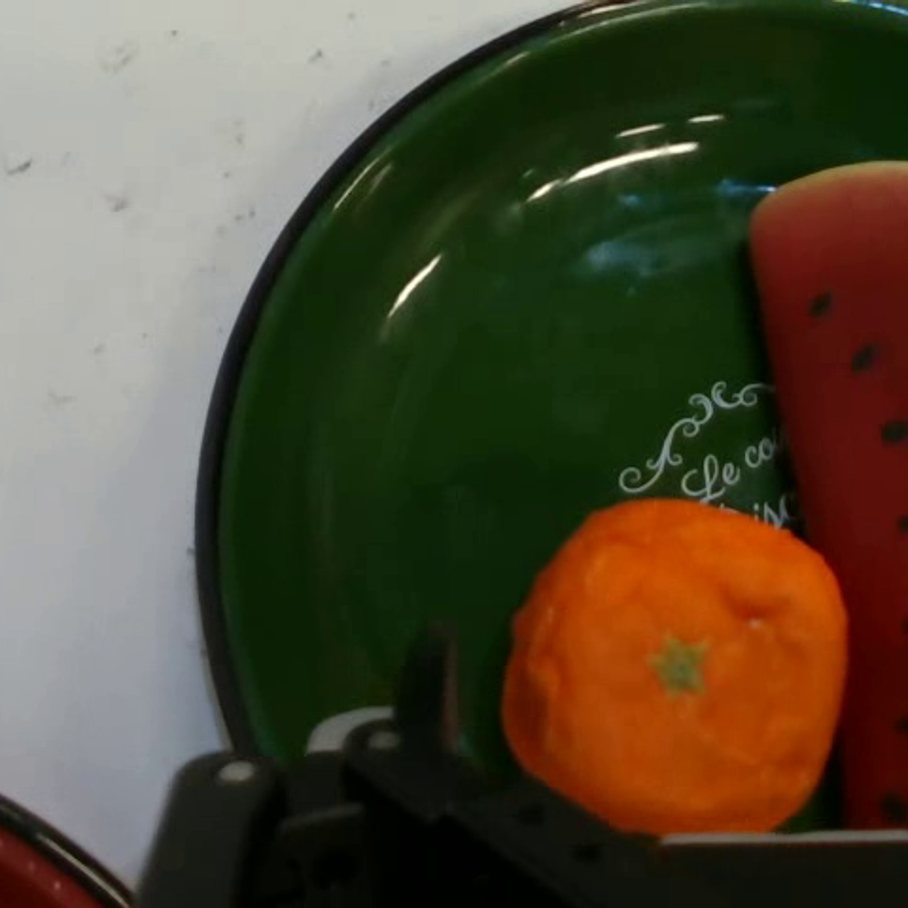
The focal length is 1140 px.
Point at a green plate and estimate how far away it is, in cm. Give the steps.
Position in the image: (494, 341)
Edge pixels: (371, 131), (780, 520)
Apparent size = sqrt((780 - 371)**2 + (520 - 131)**2) = 564 px
True size ~ 11.7 cm
Distance = focal length * true size / apparent size = 1140 * 11.7 / 564 = 23.6 cm
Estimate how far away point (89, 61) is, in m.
0.269
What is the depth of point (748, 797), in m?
0.185
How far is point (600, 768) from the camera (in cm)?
18.5
